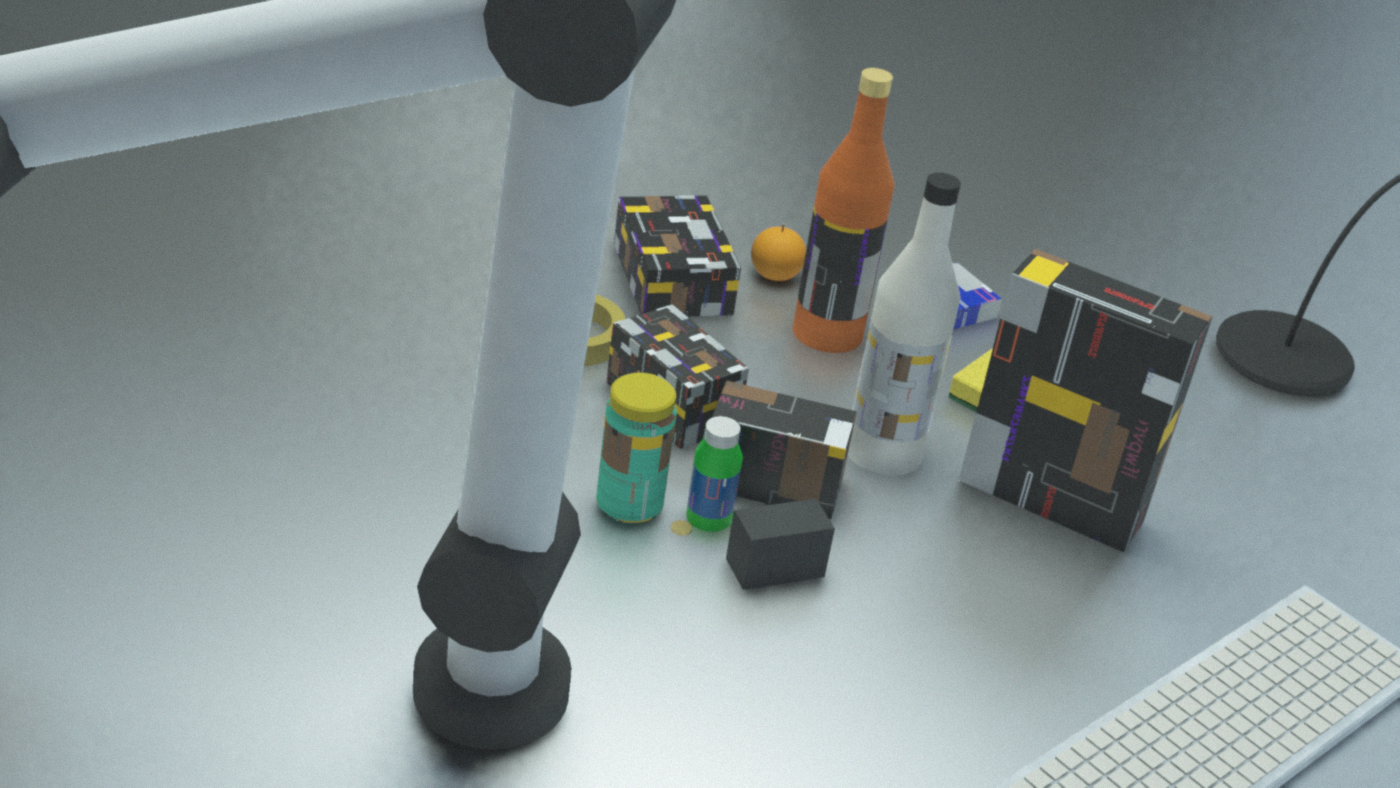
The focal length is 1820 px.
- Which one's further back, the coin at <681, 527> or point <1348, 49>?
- Point <1348, 49>.
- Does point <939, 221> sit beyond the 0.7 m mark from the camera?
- Yes
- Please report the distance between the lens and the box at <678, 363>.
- Approximately 1.73 m.
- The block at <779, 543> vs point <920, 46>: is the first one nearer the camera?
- Yes
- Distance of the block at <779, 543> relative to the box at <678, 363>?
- Estimated: 0.24 m.
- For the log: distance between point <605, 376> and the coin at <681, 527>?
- roughly 0.24 m
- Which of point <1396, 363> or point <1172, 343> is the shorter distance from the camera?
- Should be point <1172, 343>.
